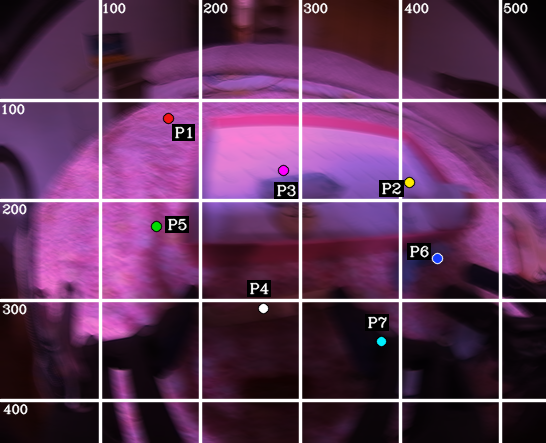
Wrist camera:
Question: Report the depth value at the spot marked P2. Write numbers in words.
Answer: Twenty-one centimetres

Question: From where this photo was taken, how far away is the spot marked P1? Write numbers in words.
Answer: Thirty-six centimetres

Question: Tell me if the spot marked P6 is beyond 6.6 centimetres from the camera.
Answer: Yes

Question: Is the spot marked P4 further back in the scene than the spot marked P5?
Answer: No

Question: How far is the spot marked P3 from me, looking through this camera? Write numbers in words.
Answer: Twenty centimetres

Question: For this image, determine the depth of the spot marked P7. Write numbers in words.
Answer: Seven centimetres

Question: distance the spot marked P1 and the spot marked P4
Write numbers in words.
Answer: Forty-three centimetres

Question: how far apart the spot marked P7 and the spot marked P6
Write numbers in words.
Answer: Thirteen centimetres

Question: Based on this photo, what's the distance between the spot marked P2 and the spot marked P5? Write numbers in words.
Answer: Twenty-seven centimetres

